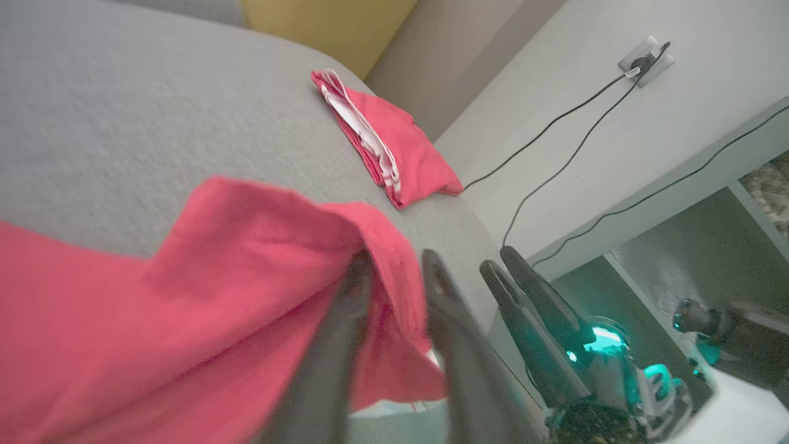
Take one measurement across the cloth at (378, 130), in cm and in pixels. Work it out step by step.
True size ≈ 18.1 cm
Edge pixels: (332, 70), (428, 195)
Size in pixels = √((428 − 332)² + (195 − 70)²) = 158 px
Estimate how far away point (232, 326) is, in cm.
11.9
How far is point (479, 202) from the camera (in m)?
1.03
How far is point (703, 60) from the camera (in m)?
0.66
